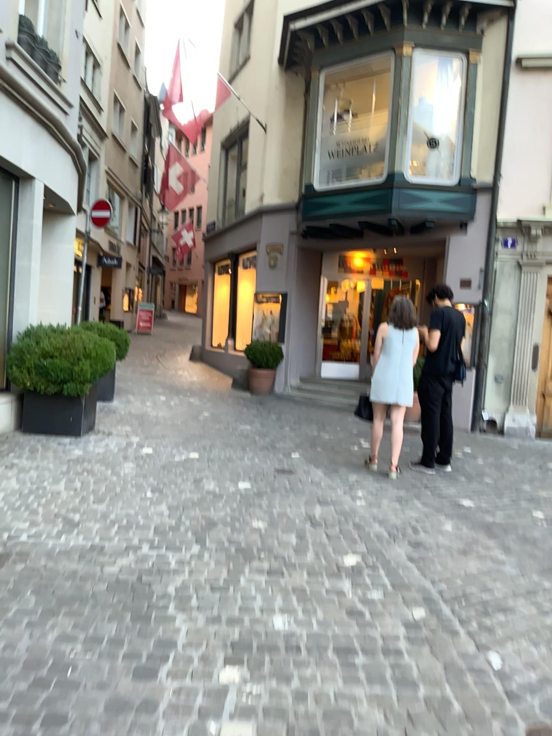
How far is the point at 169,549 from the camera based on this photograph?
3.47m

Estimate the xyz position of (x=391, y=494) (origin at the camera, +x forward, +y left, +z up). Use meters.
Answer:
(4.95, -0.93, -1.08)

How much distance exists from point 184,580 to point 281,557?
0.64 metres

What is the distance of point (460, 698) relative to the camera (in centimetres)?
225

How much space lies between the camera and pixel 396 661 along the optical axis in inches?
97.5

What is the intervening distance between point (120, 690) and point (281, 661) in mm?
623

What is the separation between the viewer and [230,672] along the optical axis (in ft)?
7.57

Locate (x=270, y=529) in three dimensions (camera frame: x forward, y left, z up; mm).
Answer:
(3939, 30, -1080)

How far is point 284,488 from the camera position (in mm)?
4855

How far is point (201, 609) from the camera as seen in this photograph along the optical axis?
9.13 feet

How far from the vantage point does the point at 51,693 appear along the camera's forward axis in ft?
6.92

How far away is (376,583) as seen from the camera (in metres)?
3.22

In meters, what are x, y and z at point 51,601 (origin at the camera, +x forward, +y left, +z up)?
(2.75, 1.00, -1.08)

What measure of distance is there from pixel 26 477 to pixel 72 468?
39cm

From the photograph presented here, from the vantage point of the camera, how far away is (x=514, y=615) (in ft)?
9.70
